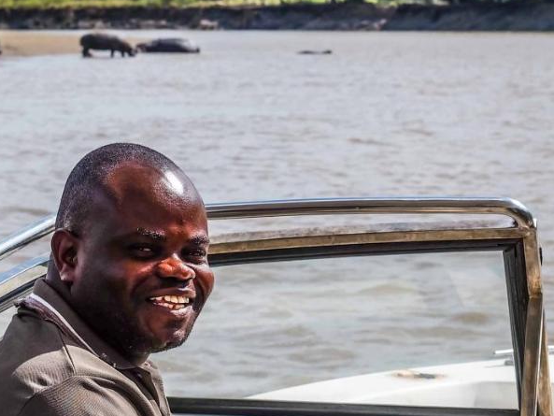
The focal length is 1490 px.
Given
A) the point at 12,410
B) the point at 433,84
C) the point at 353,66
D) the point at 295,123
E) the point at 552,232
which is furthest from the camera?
the point at 353,66

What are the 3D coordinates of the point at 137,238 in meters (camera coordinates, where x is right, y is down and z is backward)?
(-0.18, 0.04, -1.91)

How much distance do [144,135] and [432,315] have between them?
2687cm

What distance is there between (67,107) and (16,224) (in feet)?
63.5

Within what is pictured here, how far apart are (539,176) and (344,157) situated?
3.77 m

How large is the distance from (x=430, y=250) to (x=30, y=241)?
80cm

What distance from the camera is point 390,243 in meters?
2.99

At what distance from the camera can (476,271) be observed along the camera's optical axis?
122 inches

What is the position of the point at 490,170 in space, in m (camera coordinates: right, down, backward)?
(3.69, -0.65, -26.12)

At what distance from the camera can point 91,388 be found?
1.78m

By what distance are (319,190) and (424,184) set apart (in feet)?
7.54

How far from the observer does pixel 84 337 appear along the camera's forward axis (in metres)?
1.88

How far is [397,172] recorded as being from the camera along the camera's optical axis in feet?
85.0

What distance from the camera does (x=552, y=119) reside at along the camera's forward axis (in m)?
37.5

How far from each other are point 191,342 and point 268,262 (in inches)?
11.4

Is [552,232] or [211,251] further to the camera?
[552,232]

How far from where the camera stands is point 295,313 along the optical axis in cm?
331

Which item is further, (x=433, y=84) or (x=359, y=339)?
(x=433, y=84)

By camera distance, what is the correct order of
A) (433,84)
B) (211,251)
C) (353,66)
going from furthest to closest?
(353,66) → (433,84) → (211,251)

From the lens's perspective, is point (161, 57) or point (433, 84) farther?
point (161, 57)

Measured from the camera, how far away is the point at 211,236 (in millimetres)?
2870

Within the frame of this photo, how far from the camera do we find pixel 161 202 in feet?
6.32

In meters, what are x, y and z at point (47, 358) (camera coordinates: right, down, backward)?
(-0.28, 0.18, -1.79)
